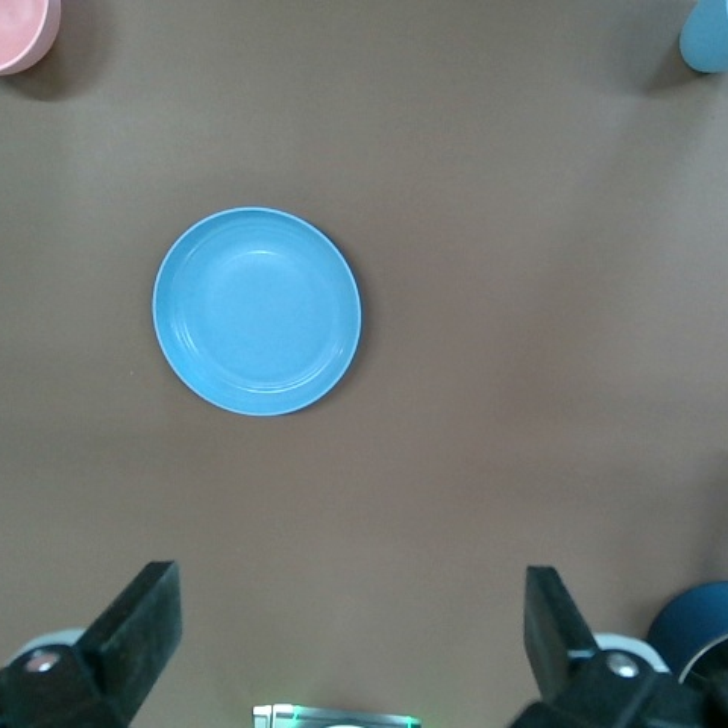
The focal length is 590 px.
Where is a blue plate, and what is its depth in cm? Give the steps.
Position in the image: (257, 294)
Endpoints: (153, 311), (360, 311)
Apparent span = 360 − 153 = 207 px
Physical span ≈ 19.8 cm
Depth = focal length × physical span / apparent span = 590 × 19.8 / 207 = 56.4 cm
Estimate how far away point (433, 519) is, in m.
0.626
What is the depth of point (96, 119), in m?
0.547
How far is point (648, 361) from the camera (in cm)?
58.5
